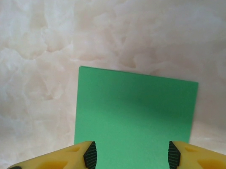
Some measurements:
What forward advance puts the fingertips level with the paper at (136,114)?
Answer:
Estimated 36 millimetres.
